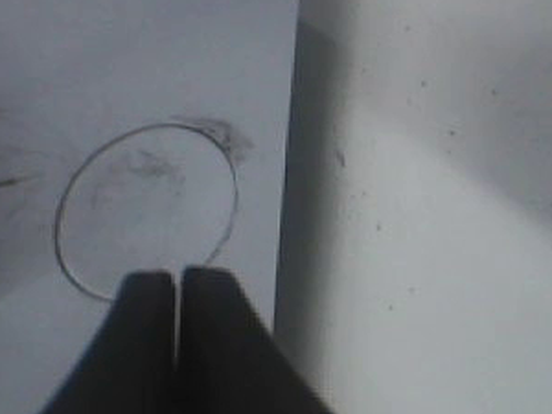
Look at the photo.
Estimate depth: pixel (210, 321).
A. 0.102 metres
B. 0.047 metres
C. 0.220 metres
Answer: A
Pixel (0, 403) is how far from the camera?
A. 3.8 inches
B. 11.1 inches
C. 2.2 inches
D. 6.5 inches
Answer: D
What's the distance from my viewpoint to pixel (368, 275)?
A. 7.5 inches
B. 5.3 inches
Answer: A
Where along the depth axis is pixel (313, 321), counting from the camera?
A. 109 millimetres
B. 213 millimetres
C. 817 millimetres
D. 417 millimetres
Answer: B
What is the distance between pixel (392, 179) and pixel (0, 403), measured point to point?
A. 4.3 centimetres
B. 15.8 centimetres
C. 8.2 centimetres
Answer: C
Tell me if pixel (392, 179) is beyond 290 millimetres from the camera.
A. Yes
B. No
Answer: B
